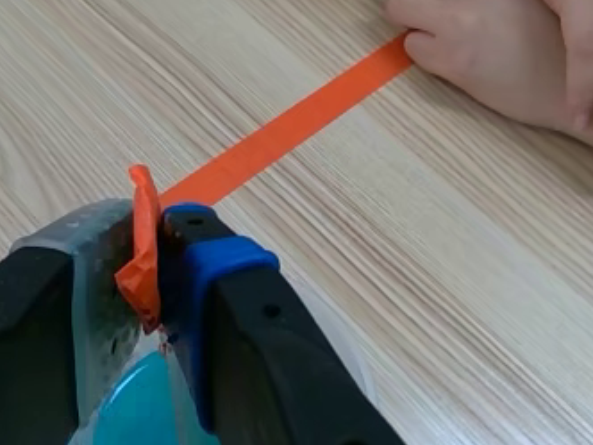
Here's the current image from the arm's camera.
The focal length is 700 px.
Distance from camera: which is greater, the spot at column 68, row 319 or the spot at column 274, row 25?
spot at column 274, row 25

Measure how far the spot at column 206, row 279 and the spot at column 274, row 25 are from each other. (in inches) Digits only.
12.7

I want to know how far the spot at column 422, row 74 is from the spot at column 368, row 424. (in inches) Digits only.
13.7

